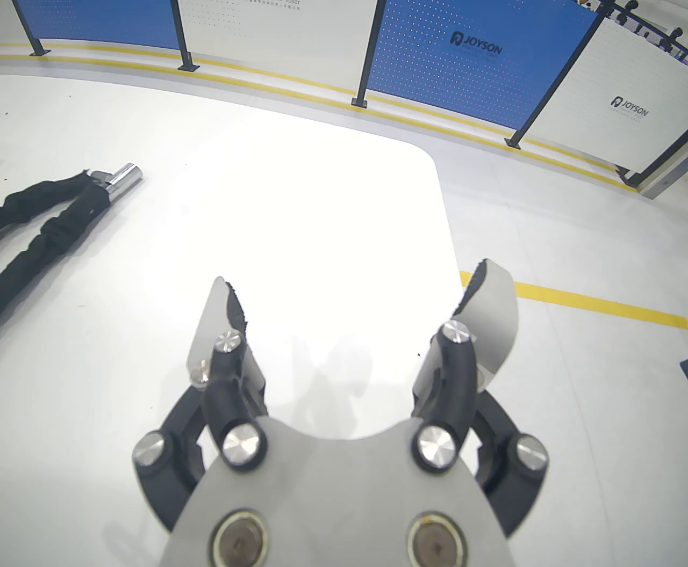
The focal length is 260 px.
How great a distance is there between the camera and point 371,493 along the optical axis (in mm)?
51

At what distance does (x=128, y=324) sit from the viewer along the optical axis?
0.645 feet

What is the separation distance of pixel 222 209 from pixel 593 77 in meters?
2.875

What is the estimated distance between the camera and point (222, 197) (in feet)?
0.946

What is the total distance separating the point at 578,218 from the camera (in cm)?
181.0

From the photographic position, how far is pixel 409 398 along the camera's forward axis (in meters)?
0.205

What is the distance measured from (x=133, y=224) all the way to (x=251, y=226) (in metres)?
0.114

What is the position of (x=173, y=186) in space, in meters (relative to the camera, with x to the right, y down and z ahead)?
(-0.192, -0.098, 0.283)

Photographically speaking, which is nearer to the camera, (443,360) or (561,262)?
(443,360)

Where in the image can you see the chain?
(48,236)

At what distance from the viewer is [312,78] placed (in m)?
2.125

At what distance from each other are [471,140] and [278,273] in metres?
2.556

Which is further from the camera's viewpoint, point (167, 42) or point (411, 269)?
point (167, 42)

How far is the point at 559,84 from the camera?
6.080 feet

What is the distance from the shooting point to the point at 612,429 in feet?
3.212

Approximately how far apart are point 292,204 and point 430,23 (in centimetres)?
231.5

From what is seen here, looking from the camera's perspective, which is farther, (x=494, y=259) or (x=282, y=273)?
(x=494, y=259)

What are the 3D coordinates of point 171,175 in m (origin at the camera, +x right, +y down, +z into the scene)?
(-0.201, -0.114, 0.291)
